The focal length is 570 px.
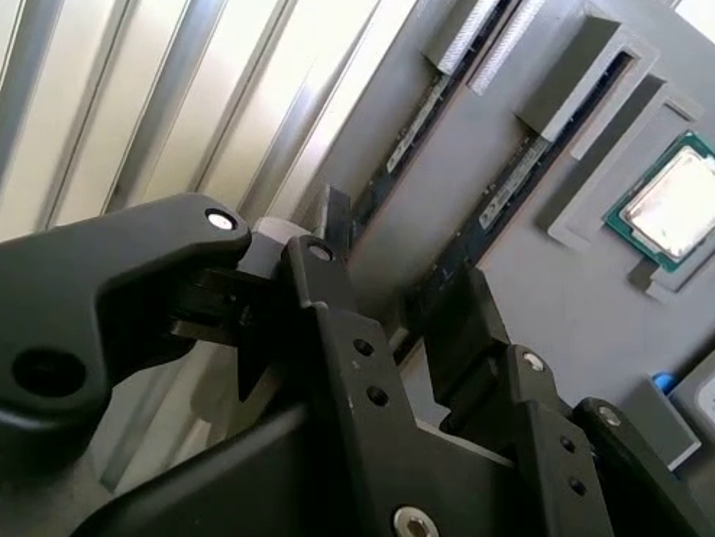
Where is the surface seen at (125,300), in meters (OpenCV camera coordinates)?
(-0.034, 0.005, 0.084)

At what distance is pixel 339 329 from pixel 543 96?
12.0 cm

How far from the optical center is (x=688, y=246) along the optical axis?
19.3 cm

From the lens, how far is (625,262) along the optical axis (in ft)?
0.68

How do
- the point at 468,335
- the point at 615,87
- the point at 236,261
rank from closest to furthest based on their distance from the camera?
the point at 236,261 < the point at 468,335 < the point at 615,87

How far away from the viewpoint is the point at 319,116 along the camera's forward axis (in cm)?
18.4

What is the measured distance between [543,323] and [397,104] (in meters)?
0.10

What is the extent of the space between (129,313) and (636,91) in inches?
6.36

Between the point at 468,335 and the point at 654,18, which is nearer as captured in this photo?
the point at 468,335

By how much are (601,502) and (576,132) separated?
114mm

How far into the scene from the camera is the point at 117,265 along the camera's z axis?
0.08m

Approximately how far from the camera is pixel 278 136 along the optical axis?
0.613ft

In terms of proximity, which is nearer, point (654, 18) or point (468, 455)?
point (468, 455)

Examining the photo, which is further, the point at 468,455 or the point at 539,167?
the point at 539,167

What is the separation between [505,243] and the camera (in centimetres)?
20.2

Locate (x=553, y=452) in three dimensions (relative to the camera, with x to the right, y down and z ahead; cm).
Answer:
(3.1, 2.9, 8.9)

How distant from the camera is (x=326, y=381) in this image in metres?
0.08

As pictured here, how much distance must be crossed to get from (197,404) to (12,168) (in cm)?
11.1

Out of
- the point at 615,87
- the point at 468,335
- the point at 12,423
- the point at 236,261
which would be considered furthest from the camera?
the point at 615,87

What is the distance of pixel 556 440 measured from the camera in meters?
0.09

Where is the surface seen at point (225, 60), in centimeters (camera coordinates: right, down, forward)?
(-4.0, -6.4, 17.5)

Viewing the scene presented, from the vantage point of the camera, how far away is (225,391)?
23.3 centimetres

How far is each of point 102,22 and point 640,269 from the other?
199mm
